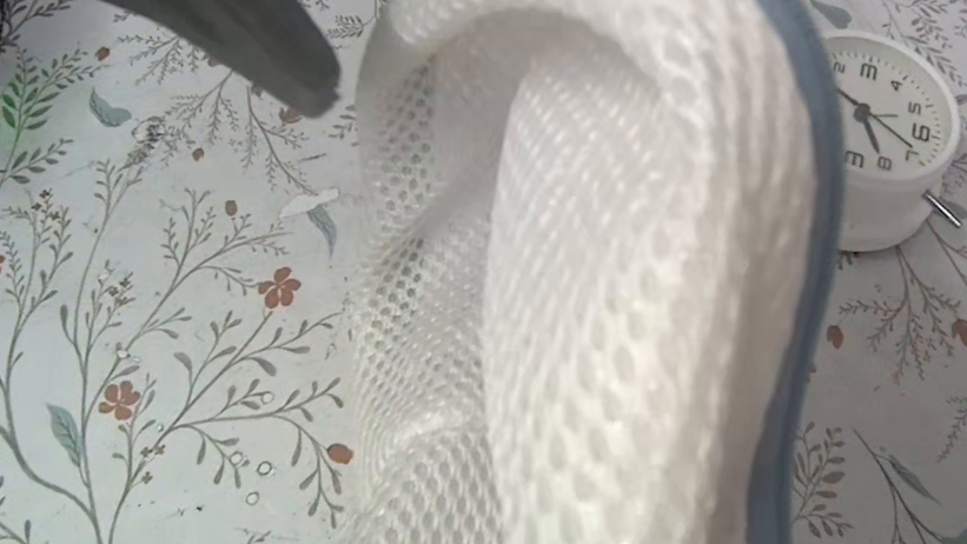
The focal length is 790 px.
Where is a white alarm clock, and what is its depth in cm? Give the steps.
Location: (901, 113)
Opposite edges: (889, 39), (905, 238)
Size in the image = √((905 - 889)² + (238 - 39)²) = 200 px
True size ≈ 10.9 cm
Distance = focal length · true size / size in the image = 790 · 10.9 / 200 = 43.1 cm
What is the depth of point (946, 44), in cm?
54.3
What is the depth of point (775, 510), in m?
0.092
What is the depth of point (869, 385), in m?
0.401
